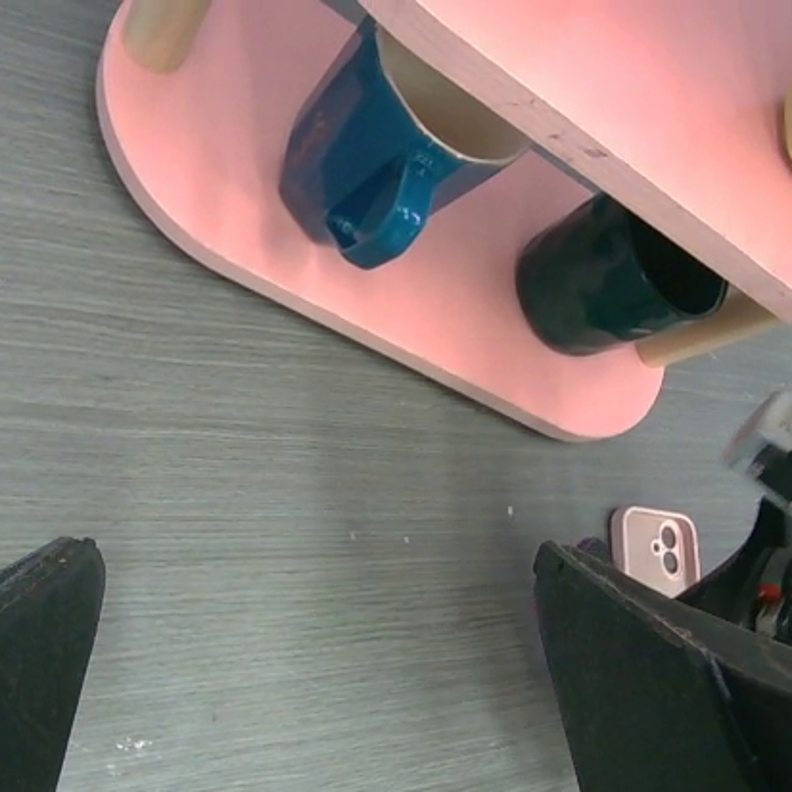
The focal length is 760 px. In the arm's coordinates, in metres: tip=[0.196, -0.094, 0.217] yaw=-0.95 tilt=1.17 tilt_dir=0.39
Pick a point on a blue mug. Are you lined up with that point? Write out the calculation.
Blue mug: pixel (390, 142)
Where the gripper would land, going straight down: (87, 603)
Gap right in the image ≈ 0.074 m
Gap up in the image ≈ 0.173 m
Image right, in the arm's axes = (cos(yaw), sin(yaw)) = (cos(-0.95), sin(-0.95)) = (0.582, -0.813)
Image up, in the arm's axes = (-sin(yaw), cos(yaw)) = (0.813, 0.582)
Move = gap right × image right + gap up × image up = 0.074 × (0.582, -0.813) + 0.173 × (0.813, 0.582) = (0.184, 0.041) m
Goal = tip + move = (0.196, -0.094) + (0.184, 0.041) = (0.380, -0.053) m
Length of the move = √(0.184² + 0.041²) = 0.189 m
Lined up (within 0.02 m)? 0.189 ≥ 0.02, so no
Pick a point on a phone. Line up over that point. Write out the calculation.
Phone: pixel (652, 541)
Where the gripper would land, going straight down: (87, 603)
Gap right in the image ≈ 0.371 m
Gap up in the image ≈ 0.051 m
Image right, in the arm's axes = (cos(yaw), sin(yaw)) = (cos(-0.95), sin(-0.95)) = (0.582, -0.813)
Image up, in the arm's axes = (-sin(yaw), cos(yaw)) = (0.813, 0.582)
Move = gap right × image right + gap up × image up = 0.371 × (0.582, -0.813) + 0.051 × (0.813, 0.582) = (0.257, -0.272) m
Goal = tip + move = (0.196, -0.094) + (0.257, -0.272) = (0.453, -0.366) m
Length of the move = √(0.257² + (-0.272)²) = 0.374 m
Lined up already (within 0.02 m)? 0.374 ≥ 0.02, so no
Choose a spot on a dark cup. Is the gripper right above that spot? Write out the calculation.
Dark cup: pixel (606, 282)
Where the gripper would land, going straight down: (87, 603)
Gap right in the image ≈ 0.234 m
Gap up in the image ≈ 0.169 m
Image right, in the arm's axes = (cos(yaw), sin(yaw)) = (cos(-0.95), sin(-0.95)) = (0.582, -0.813)
Image up, in the arm's axes = (-sin(yaw), cos(yaw)) = (0.813, 0.582)
Move = gap right × image right + gap up × image up = 0.234 × (0.582, -0.813) + 0.169 × (0.813, 0.582) = (0.274, -0.092) m
Goal = tip + move = (0.196, -0.094) + (0.274, -0.092) = (0.470, -0.186) m
Length of the move = √(0.274² + (-0.092)²) = 0.289 m
Lined up (within 0.02 m)? 0.289 ≥ 0.02, so no
